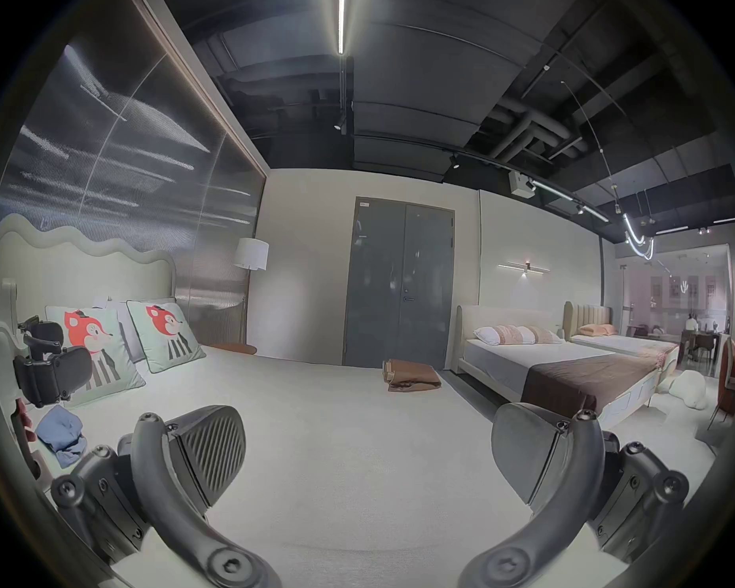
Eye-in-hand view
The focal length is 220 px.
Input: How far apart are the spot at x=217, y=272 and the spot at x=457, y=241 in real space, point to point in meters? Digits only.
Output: 3.12
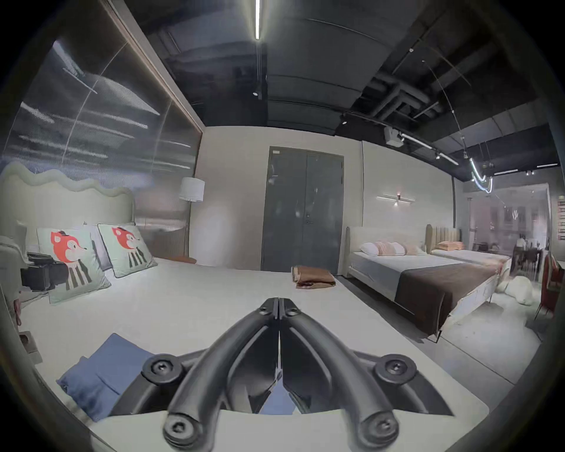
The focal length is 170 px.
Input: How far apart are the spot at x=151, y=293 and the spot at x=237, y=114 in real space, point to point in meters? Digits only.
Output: 3.43
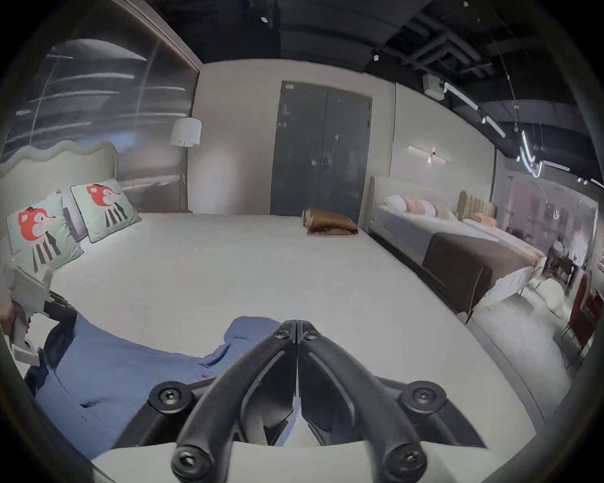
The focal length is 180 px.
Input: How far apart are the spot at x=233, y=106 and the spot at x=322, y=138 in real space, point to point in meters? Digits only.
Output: 1.45
